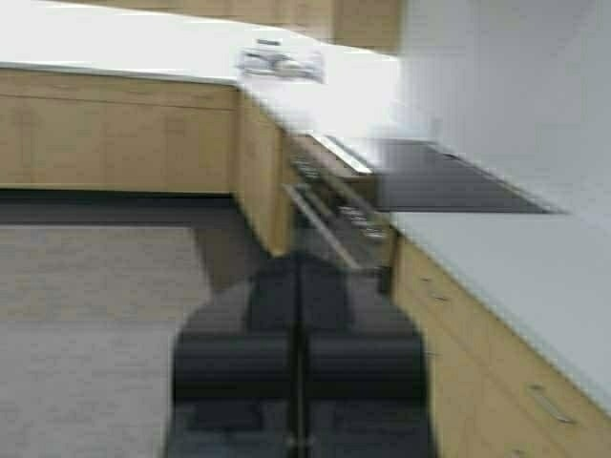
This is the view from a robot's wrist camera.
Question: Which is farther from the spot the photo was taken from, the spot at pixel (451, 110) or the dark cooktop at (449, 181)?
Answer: spot at pixel (451, 110)

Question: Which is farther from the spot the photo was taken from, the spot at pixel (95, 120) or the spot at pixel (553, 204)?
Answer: spot at pixel (95, 120)

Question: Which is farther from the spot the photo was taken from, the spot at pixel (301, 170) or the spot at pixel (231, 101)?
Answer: spot at pixel (231, 101)

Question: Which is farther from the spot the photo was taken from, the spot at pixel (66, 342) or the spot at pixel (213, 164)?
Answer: spot at pixel (213, 164)

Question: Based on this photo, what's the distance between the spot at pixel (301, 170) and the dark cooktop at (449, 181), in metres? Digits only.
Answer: 0.57

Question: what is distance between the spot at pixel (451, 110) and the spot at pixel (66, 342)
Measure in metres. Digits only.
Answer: 1.64

